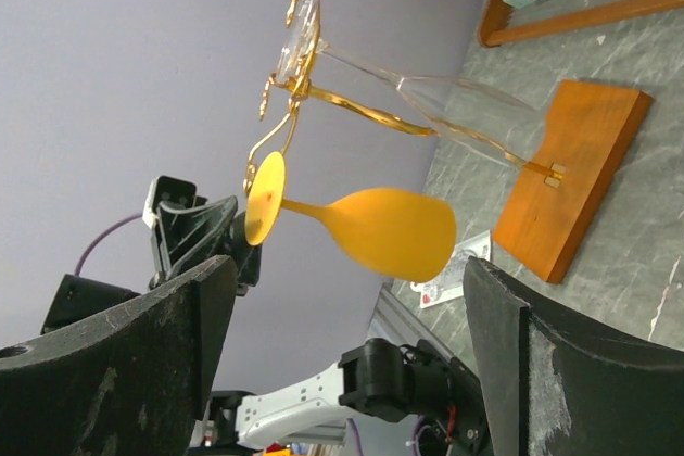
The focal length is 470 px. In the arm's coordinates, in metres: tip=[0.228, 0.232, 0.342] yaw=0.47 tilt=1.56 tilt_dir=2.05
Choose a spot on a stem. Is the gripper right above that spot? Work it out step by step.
Stem: pixel (395, 77)
Going straight down, the gripper lands: right of the image
Error right in the image: about -0.069 m
Error up in the image: about 0.229 m
Image right, in the arm's axes = (cos(yaw), sin(yaw)) = (cos(0.47), sin(0.47)) = (0.892, 0.453)
Image up, in the arm's axes = (-sin(yaw), cos(yaw)) = (-0.453, 0.892)
Move = error right * image right + error up * image up = -0.069 * (0.892, 0.453) + 0.229 * (-0.453, 0.892) = (-0.165, 0.173) m
Target = tip + move = (0.228, 0.232) + (-0.165, 0.173) = (0.063, 0.405) m
Distance to move = sqrt((-0.165)^2 + 0.173^2) = 0.239 m
Lined up (within 0.02 m)? 0.239 >= 0.02, so no
